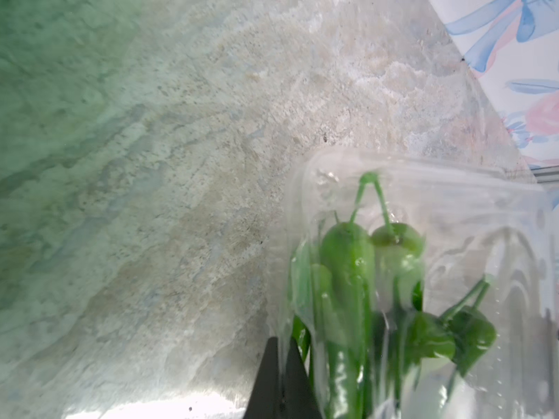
how much further back is the point at (496, 135) compared to the point at (101, 156)
Use inches.
11.6 inches.
Does the point at (58, 235) sit beyond the 7 inches mark from the camera? Answer yes or no.
No.
closer one? the point at (317, 125) / the point at (85, 118)
The point at (85, 118).
If you stretched a string from the point at (496, 135) straight to the point at (58, 235), how long would it be in inches?
22.5 inches.
Need depth of the point at (45, 155) from the camera. Use inches.
3.8 inches.
